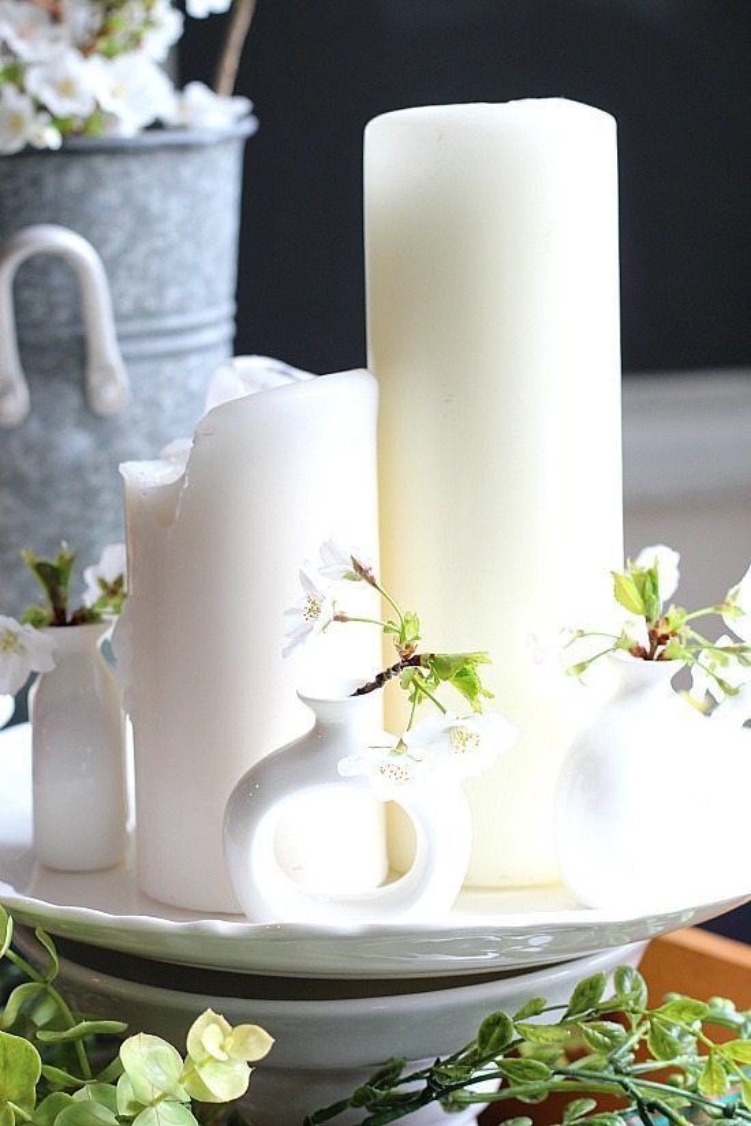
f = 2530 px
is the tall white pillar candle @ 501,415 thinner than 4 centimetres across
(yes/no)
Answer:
No
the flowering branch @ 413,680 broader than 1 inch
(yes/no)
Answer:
Yes
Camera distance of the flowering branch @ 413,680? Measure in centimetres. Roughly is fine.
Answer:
69 centimetres
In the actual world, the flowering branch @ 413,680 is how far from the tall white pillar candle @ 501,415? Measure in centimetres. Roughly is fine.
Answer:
10 centimetres
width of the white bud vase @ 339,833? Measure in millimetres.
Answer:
68 millimetres
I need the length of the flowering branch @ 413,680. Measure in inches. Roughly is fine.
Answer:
3 inches
